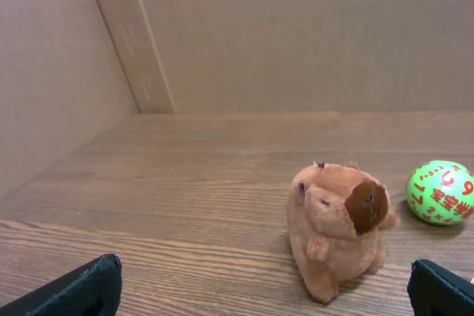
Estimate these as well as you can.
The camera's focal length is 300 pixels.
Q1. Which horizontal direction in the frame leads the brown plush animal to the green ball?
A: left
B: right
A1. B

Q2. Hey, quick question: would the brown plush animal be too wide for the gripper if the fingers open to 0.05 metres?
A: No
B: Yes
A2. B

